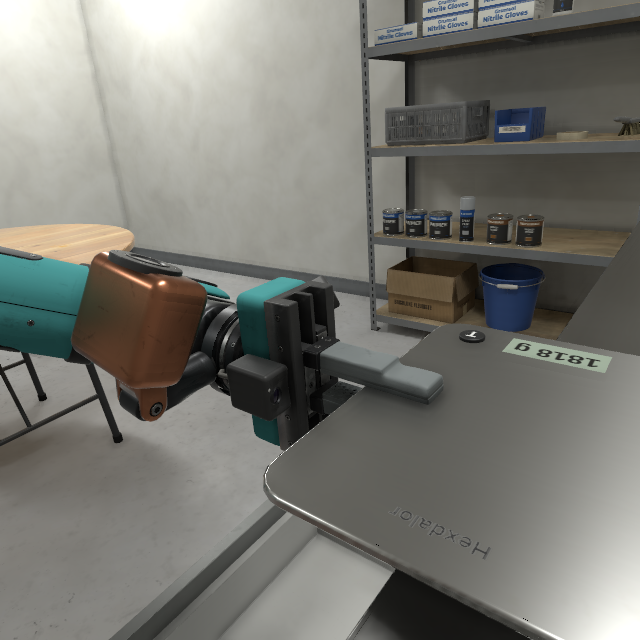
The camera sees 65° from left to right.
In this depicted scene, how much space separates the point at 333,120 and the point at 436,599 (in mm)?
3067

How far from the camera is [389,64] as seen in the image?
2.668 metres

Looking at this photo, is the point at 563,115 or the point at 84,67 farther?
the point at 84,67

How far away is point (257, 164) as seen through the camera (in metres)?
3.459

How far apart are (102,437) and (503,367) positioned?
1.964 meters

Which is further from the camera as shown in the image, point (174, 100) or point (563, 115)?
point (174, 100)

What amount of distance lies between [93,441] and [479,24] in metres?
2.209

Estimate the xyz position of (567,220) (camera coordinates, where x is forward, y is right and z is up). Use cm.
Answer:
(240.6, 118.4, 47.6)

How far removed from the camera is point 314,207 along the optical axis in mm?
3289

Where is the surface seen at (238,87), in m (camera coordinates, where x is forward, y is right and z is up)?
(3.330, -0.539, 1.539)

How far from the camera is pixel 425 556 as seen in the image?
0.602ft

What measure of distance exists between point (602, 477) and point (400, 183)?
2800 millimetres

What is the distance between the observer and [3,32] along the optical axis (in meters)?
3.619

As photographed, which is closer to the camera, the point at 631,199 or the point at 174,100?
the point at 631,199

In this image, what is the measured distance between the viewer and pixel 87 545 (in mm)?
1454

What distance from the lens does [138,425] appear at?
2029 millimetres

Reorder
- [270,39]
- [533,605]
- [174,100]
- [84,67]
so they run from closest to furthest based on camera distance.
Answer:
[533,605]
[270,39]
[174,100]
[84,67]

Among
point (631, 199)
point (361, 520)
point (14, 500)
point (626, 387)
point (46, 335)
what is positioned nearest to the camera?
point (361, 520)

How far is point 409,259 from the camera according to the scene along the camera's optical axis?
2799mm

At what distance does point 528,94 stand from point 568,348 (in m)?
2.398

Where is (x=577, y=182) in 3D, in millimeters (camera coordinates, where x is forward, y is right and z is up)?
(2326, 1191, 636)

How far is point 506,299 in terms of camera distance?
229.8cm

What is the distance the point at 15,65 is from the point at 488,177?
3.508 metres
